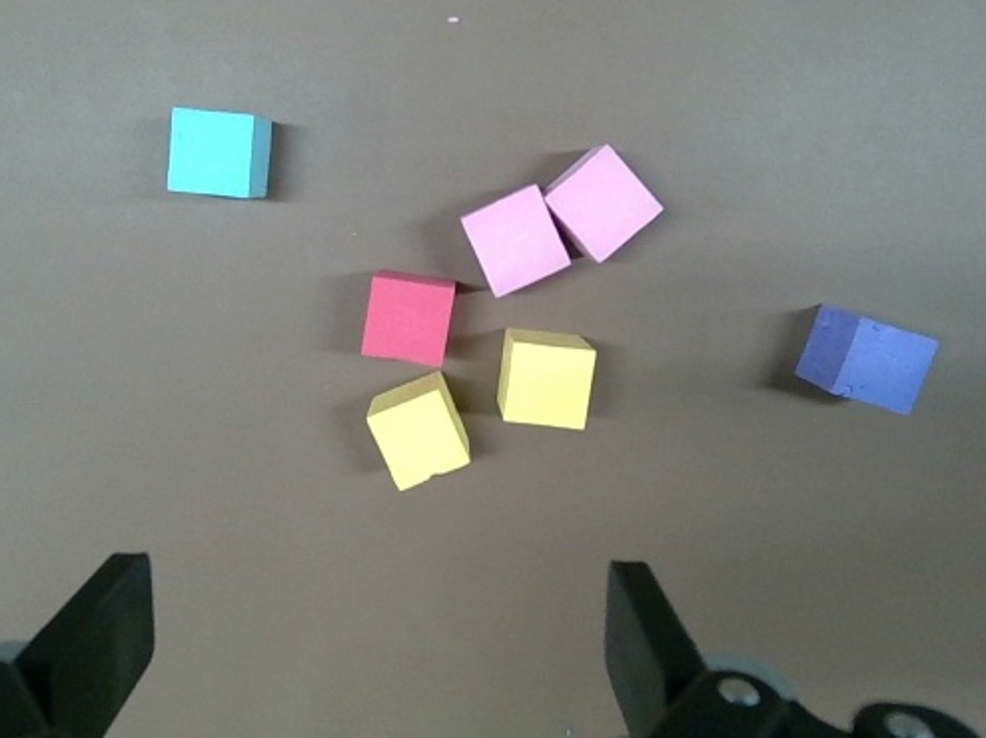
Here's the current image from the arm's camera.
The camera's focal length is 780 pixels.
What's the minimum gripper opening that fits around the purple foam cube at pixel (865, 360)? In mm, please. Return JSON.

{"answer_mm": 58}

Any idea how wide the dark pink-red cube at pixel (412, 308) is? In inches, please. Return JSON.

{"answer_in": 2.4}

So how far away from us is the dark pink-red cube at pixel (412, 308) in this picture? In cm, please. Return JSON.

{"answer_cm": 56.6}

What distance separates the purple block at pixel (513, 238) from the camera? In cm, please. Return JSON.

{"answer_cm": 55.6}

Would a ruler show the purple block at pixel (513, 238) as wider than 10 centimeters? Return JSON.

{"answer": false}

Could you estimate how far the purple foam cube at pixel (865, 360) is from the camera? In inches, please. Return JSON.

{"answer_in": 22.2}

